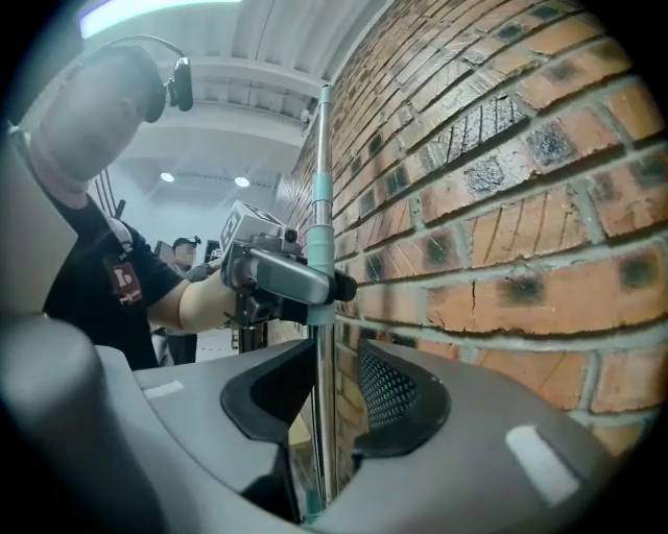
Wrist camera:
Seen from the camera, of the spot at pixel (232,172) and the pole at (321,208) the further one is the spot at pixel (232,172).
The spot at pixel (210,345) lies at roughly 268cm from the camera.
In camera coordinates, the spot at pixel (372,320) has a depth of 25cm.
Of the spot at pixel (299,402) and the spot at pixel (443,203), the lower depth value goes to the spot at pixel (299,402).
The camera is separated from the spot at pixel (254,365) by 6cm.
The spot at pixel (477,255) is at a depth of 12cm.
As the crow flies, the pole at (321,208) to the spot at pixel (477,255) is 16cm.
